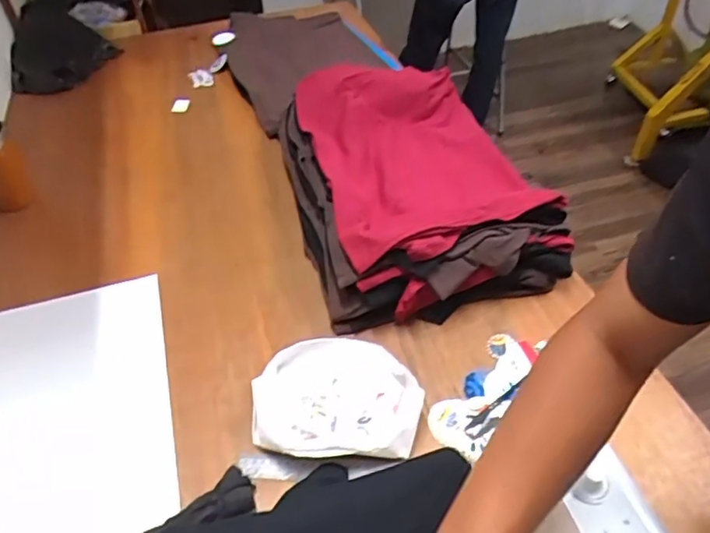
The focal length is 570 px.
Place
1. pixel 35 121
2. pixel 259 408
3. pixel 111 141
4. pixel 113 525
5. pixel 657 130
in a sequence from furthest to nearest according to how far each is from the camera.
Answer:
pixel 657 130, pixel 35 121, pixel 111 141, pixel 113 525, pixel 259 408

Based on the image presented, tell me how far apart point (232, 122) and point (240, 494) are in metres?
0.76

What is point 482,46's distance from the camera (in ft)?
7.79

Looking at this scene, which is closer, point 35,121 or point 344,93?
point 344,93

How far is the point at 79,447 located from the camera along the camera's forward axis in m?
0.86

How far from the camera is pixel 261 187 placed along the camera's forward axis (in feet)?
3.65

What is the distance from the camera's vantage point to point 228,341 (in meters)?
0.80

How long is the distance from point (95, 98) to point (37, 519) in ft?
3.01

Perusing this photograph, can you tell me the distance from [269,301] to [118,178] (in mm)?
453

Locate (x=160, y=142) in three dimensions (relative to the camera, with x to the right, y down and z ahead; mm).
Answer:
(-396, -251, 1167)

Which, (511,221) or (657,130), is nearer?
(511,221)

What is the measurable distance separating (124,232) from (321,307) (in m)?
0.46

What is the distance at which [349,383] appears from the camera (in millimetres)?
735

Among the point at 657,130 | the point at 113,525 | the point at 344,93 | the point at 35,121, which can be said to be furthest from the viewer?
the point at 657,130

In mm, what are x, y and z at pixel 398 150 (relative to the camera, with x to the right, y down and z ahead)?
(76, -204, 1007)

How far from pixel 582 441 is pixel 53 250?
38.23 inches

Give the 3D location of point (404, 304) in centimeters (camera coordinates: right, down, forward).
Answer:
(6.7, 5.1, 77.5)

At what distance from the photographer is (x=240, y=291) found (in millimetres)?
871

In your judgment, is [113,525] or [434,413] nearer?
[434,413]

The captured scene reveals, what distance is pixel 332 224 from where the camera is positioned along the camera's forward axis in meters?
0.80

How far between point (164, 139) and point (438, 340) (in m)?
0.72

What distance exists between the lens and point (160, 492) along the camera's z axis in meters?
0.91

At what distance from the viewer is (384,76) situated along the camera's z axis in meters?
1.05
